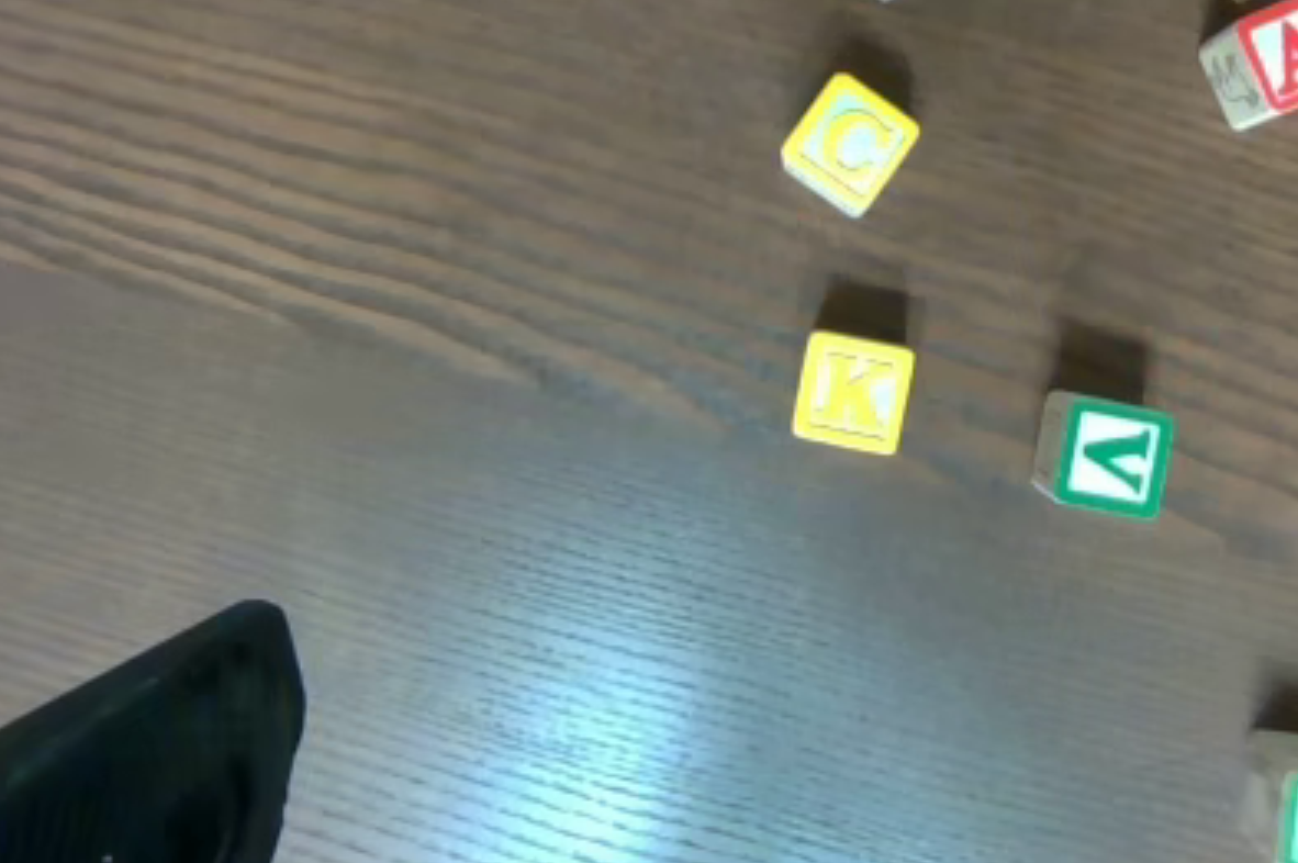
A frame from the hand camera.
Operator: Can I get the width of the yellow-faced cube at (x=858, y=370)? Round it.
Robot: Looks like 3 centimetres.
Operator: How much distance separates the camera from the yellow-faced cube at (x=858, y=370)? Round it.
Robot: That's 30 centimetres.
